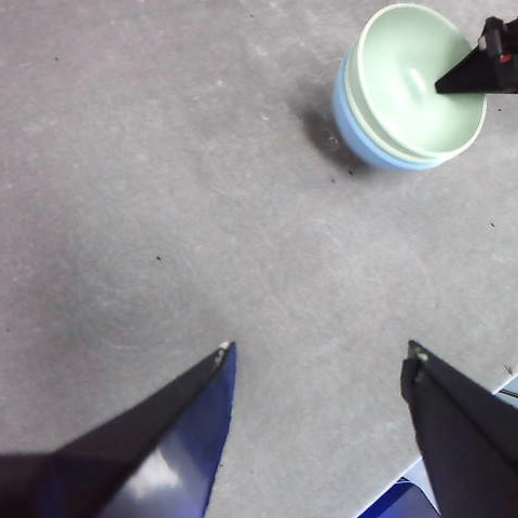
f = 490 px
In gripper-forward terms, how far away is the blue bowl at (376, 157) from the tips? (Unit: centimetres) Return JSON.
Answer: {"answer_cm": 33.5}
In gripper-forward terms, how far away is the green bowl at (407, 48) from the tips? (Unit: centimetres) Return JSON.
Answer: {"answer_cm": 39.7}
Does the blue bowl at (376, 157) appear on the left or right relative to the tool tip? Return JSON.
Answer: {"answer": "right"}
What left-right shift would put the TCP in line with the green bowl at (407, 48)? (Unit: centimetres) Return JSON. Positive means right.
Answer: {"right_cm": 8.2}
